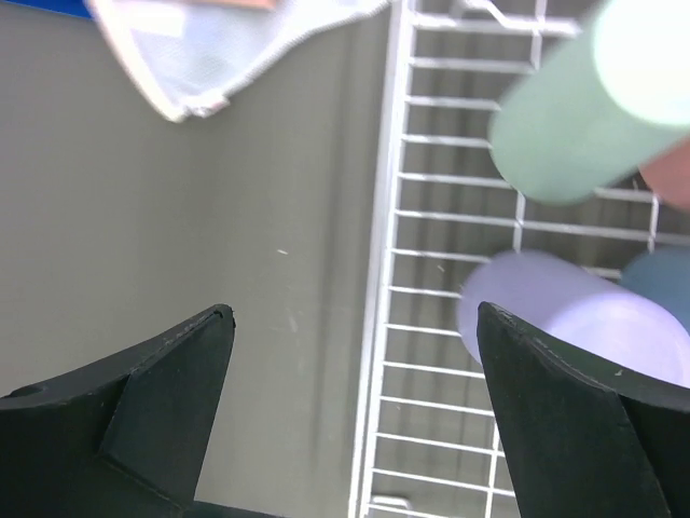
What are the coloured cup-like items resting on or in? They are in a white wire rack.
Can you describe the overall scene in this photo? A gripper with two dark jaws is above a grey surface. On the right, a white wire rack holds several pastel-coloured, cup-like items, and at the top left there is a piece of whitish mesh-like material with a blue item beside it. The picture is slightly blurry.
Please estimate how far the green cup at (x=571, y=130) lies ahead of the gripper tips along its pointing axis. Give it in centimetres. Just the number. 8.4
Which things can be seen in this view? In view are two dark gripper jaws, a white wire rack, green, purple, blue and reddish cup-like items, a whitish mesh-like piece, and part of something blue, all over a grey surface.
